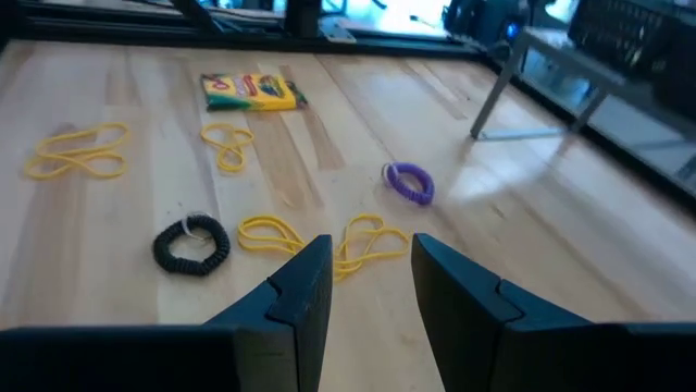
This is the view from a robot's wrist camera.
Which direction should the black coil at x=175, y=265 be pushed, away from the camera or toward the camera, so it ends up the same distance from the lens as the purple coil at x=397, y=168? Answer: Away from the camera
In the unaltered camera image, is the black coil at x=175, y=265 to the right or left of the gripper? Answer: Left
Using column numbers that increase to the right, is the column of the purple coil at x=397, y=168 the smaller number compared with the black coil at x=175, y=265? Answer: No
